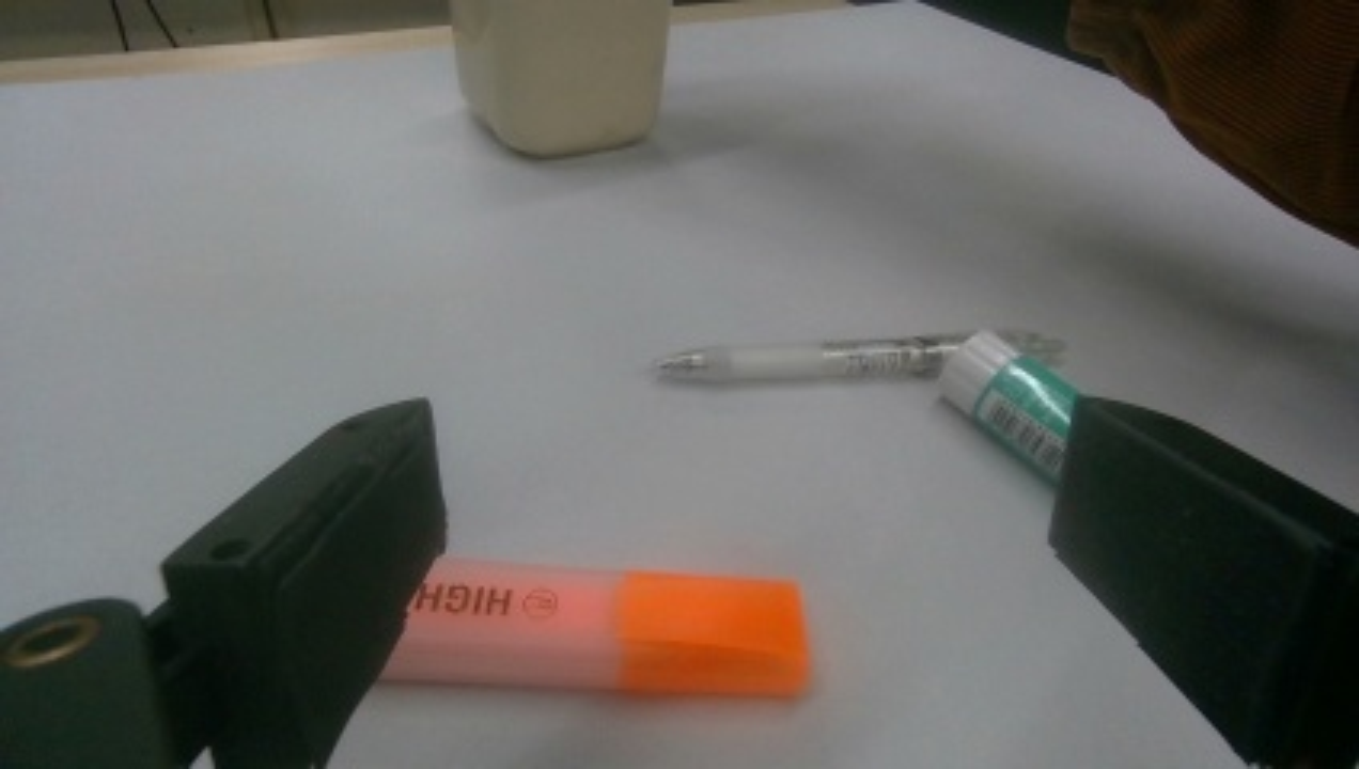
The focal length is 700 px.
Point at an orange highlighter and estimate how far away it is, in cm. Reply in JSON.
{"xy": [520, 626], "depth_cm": 14.3}
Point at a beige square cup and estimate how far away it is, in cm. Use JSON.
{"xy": [559, 56], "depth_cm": 28.9}
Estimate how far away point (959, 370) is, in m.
0.22
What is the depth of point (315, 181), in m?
0.28
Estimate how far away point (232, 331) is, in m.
0.22
